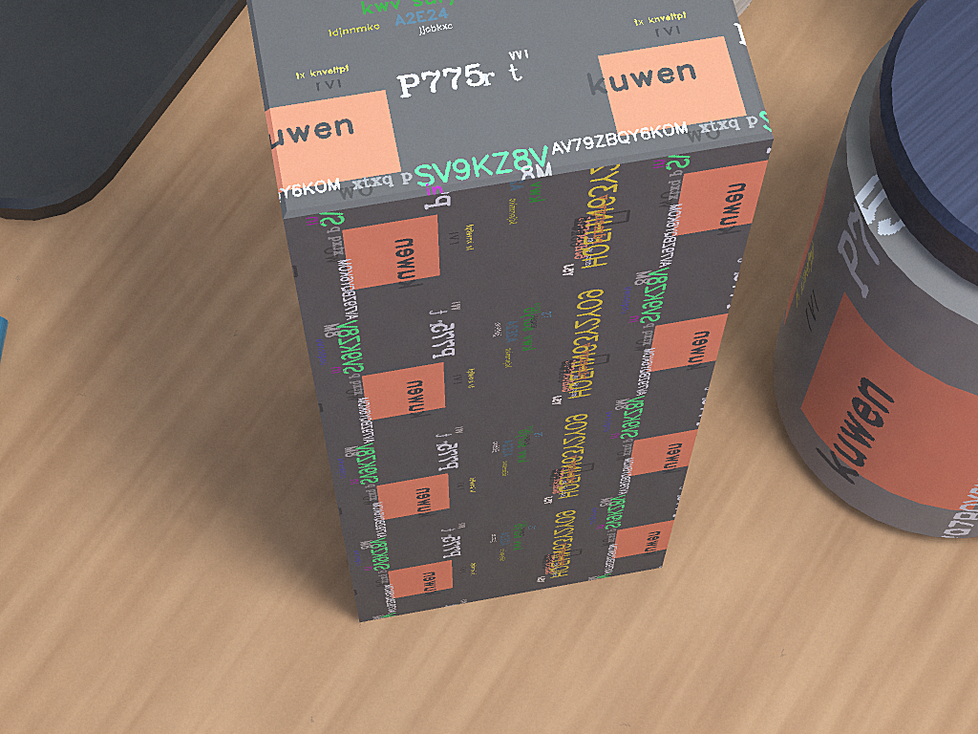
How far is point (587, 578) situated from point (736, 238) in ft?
0.55

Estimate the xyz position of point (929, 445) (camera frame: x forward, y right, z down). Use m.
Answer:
(0.430, 0.098, 0.018)

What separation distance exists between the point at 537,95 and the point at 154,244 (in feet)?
0.78

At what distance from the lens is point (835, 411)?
449 millimetres

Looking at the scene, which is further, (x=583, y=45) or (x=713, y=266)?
(x=713, y=266)

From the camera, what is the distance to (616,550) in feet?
1.50

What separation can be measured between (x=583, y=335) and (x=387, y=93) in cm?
6.9

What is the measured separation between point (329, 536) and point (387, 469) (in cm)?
10.0

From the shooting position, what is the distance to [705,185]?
0.30m

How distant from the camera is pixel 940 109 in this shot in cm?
37.5

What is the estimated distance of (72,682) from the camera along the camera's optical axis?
1.524ft

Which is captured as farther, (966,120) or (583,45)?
(966,120)

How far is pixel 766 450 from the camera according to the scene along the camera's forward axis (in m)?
0.49

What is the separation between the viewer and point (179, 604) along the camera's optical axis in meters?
0.47

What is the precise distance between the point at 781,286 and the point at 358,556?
148 millimetres

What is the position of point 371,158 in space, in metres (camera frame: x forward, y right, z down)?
(0.292, -0.018, -0.032)

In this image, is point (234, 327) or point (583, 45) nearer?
point (583, 45)

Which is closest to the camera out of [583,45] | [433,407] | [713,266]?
[583,45]

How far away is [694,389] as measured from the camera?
0.38 metres

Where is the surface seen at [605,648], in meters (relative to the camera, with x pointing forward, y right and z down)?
(0.469, 0.028, 0.068)

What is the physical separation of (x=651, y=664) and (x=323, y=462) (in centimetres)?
9.7

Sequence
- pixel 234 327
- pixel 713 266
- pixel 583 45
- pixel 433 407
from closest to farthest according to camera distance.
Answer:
1. pixel 583 45
2. pixel 713 266
3. pixel 433 407
4. pixel 234 327

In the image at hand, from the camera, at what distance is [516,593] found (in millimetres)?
474
